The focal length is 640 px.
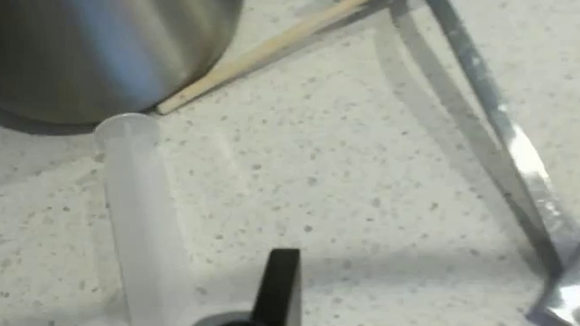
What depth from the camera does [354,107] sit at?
0.312 m

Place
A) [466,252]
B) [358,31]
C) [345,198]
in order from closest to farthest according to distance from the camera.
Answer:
1. [466,252]
2. [345,198]
3. [358,31]

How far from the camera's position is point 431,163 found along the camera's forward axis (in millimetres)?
287

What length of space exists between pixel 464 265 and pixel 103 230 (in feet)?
0.535

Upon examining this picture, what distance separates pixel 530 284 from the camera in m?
0.249

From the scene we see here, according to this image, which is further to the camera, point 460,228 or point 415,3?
point 415,3

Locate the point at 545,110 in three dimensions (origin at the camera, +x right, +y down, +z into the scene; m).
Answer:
(0.118, -0.025, 0.291)

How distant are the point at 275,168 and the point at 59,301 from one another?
0.111m

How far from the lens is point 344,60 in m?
0.329

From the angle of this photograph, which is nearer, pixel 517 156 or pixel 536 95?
pixel 517 156

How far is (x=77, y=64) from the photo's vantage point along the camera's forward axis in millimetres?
299

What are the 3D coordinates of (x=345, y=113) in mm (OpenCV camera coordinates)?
(27, -24, 311)

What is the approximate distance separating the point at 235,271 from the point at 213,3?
0.134 m

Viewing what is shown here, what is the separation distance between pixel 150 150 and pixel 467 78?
0.504ft

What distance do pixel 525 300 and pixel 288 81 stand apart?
0.515 feet

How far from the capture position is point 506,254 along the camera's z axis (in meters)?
0.258

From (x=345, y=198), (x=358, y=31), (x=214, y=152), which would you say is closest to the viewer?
(x=345, y=198)

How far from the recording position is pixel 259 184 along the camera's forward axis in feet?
0.983

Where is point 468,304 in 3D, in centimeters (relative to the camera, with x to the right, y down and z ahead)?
(7.2, 5.7, 25.0)

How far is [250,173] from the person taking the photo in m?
0.304

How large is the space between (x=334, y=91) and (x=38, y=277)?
161 mm

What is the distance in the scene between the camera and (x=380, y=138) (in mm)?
300

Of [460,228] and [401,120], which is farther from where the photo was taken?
[401,120]
